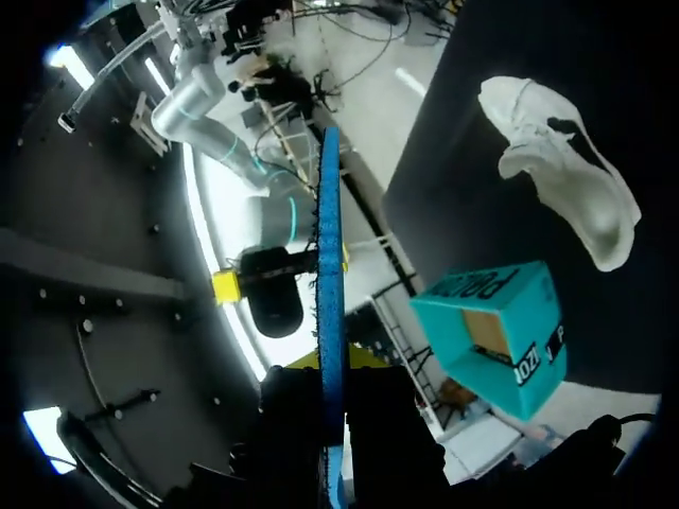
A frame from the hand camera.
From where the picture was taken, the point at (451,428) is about 86.7 in away.
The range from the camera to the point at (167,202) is 117.8 in.
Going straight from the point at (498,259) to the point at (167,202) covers 174.0 in.
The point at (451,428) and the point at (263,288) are 136.1 in apart.
